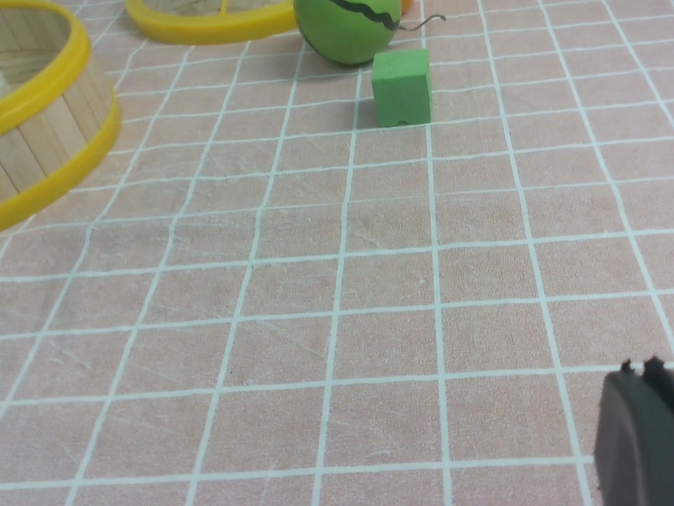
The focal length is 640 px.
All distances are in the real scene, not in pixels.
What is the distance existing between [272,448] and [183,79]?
1.122 feet

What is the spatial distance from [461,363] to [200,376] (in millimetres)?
115

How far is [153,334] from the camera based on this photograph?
312 millimetres

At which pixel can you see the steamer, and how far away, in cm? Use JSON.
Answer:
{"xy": [3, 140], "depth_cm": 37.7}

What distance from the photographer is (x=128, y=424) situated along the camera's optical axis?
0.276m

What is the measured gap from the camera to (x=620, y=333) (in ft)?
0.859

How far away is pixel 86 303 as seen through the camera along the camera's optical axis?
33.6cm

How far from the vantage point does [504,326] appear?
0.276 m

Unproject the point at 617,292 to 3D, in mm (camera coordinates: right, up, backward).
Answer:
(126, -17, -278)

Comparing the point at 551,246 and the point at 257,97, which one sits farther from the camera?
the point at 257,97

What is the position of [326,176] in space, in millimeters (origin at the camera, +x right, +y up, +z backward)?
(-6, 45, -381)

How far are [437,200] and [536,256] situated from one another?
6.8cm

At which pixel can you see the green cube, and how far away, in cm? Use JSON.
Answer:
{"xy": [403, 86], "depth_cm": 39.0}

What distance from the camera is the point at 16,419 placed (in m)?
0.289

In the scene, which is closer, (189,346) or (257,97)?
(189,346)

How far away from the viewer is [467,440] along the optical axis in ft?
0.784

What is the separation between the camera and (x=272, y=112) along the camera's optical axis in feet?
1.471

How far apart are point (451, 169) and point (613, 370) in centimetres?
15.7

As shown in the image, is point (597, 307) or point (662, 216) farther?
point (662, 216)
